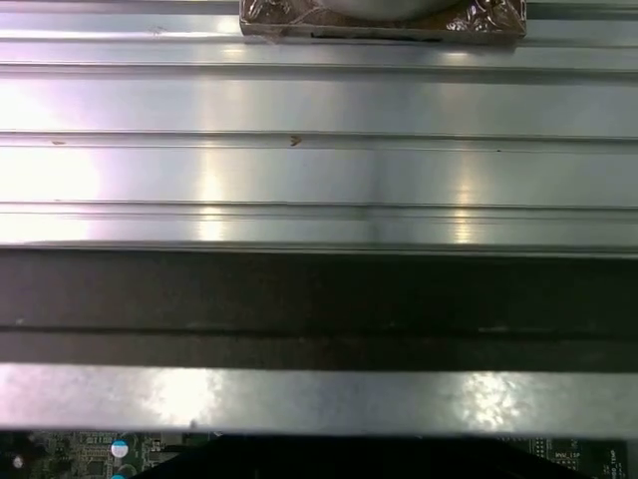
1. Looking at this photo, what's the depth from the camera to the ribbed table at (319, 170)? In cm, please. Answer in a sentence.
Along the camera's viewing axis, the ribbed table at (319, 170) is 22.4 centimeters out.
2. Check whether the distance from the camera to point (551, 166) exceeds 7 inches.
Yes
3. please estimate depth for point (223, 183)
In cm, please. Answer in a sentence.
Relative to the camera, point (223, 183) sits at a depth of 22.4 centimeters.
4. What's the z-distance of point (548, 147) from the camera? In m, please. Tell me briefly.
Point (548, 147) lies at roughly 0.222 meters from the camera.
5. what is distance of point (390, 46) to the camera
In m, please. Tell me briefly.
The distance between the lens and point (390, 46) is 0.224 meters.
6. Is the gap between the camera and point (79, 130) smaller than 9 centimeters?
No
